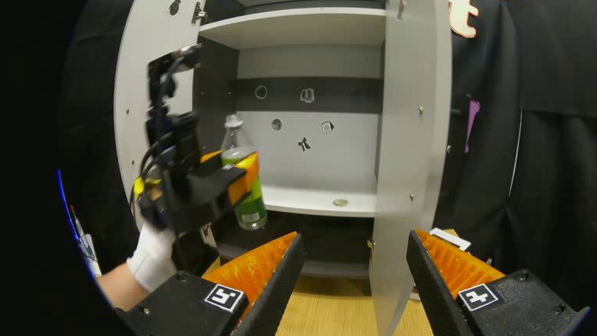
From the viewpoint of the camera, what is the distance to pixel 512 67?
2.045ft

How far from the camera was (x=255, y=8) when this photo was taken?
0.657 metres

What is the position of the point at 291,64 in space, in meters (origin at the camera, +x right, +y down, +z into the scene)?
(-0.037, -0.381, 0.701)

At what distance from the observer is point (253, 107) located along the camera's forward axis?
77.8 cm

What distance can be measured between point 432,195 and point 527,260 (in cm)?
113.7

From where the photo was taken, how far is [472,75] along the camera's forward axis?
2.388ft

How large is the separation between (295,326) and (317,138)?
0.655m

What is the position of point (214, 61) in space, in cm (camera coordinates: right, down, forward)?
(-27.6, -35.0, 60.3)

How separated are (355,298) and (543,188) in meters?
0.943

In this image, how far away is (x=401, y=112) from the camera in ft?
0.947

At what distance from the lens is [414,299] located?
0.495m

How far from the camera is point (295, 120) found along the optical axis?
752mm

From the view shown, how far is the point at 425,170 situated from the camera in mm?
195

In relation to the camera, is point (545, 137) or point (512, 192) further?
point (512, 192)

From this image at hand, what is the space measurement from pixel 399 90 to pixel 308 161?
518 millimetres

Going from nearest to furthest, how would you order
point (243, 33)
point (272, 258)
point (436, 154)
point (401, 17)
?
point (272, 258) → point (436, 154) → point (401, 17) → point (243, 33)

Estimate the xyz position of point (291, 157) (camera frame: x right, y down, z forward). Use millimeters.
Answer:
(-26, -38, 800)

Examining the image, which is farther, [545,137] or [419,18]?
[545,137]

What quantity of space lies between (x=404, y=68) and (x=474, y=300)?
1.015 feet

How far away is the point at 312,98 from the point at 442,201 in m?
0.803

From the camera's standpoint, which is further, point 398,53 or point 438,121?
point 398,53

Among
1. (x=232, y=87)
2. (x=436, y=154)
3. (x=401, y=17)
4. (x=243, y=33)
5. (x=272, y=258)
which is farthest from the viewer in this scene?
(x=232, y=87)

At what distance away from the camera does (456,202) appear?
0.938m
